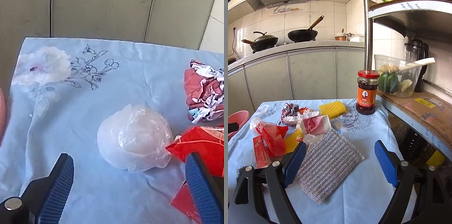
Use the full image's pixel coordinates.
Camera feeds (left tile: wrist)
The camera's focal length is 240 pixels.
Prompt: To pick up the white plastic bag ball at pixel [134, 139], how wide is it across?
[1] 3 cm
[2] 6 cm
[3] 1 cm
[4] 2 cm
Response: [2] 6 cm

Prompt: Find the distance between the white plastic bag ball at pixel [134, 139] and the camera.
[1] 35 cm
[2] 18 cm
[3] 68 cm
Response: [2] 18 cm

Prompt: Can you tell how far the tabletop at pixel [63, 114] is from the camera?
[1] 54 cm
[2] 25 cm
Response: [2] 25 cm

